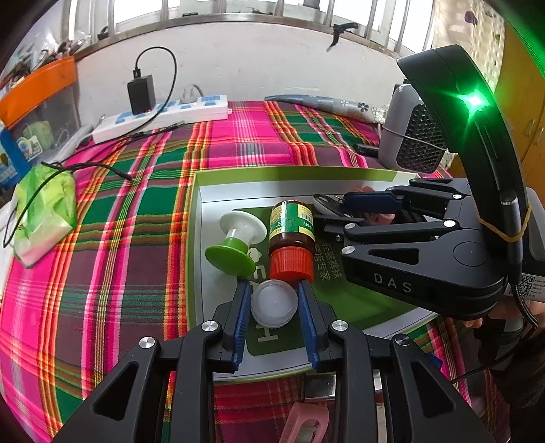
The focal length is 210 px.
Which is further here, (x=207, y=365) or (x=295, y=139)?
(x=295, y=139)

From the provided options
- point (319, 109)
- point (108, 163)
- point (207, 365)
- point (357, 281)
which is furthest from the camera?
point (319, 109)

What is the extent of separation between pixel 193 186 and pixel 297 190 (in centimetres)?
9.2

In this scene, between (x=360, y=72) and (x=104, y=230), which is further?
(x=360, y=72)

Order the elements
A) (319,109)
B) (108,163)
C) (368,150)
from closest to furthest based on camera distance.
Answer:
(108,163), (368,150), (319,109)

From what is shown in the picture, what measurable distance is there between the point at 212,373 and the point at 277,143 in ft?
0.82

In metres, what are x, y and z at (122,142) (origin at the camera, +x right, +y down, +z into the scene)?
(-0.237, -0.141, 0.250)

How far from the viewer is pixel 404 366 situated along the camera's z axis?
4.9cm

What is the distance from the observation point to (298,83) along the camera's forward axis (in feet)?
1.52

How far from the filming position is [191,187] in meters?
0.14

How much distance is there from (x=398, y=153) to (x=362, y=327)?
0.22 m

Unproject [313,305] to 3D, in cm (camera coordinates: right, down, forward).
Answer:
(1.9, 3.4, 9.2)

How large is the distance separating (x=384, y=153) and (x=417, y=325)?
0.736 ft

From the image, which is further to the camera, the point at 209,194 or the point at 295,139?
the point at 295,139

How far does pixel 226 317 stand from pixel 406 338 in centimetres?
7.6

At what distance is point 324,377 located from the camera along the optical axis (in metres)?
0.10

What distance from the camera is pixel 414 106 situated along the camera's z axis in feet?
0.57

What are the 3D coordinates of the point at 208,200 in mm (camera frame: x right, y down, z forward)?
(-55, -27, 177)

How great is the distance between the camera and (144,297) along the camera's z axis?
0.401 ft

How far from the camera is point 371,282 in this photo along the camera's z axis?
3.44 inches

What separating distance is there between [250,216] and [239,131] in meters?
0.20

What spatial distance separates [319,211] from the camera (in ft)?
0.54

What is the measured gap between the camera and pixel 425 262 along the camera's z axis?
6.9 centimetres
